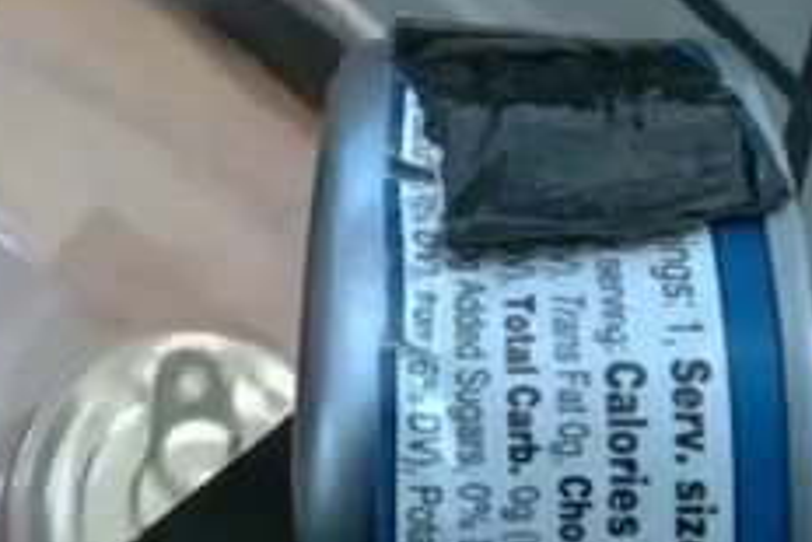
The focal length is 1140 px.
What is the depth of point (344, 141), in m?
0.08
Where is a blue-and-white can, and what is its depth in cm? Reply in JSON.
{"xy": [554, 424], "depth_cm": 7.0}
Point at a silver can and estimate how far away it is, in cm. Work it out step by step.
Position in the image: (134, 477)
Edges: (1, 534), (249, 340)
Size in the image = sqrt((249 - 1)**2 + (534 - 340)**2) = 315 px
True size ~ 6.8 cm
Depth = focal length * true size / size in the image = 1140 * 6.8 / 315 = 24.6 cm
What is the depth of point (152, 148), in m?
0.32
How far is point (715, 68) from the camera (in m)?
0.09
